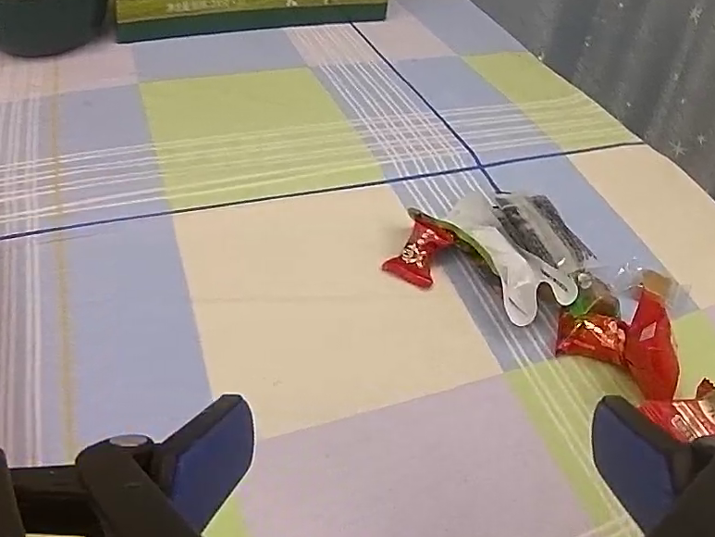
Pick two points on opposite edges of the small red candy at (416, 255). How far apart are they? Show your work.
Actual size: about 3.7 cm
Edges: (404, 279), (433, 223)
Size in pixels = sqrt((433 - 404)^2 + (279 - 223)^2) = 63 px
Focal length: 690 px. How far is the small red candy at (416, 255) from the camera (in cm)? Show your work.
Distance = focal length * actual size / size in pixels = 690 * 3.7 / 63 = 40.5 cm
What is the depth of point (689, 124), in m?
1.27
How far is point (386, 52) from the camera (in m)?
0.63
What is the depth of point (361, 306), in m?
0.38
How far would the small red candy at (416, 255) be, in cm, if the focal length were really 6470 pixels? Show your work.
Distance = focal length * actual size / size in pixels = 6470 * 3.7 / 63 = 380.0 cm
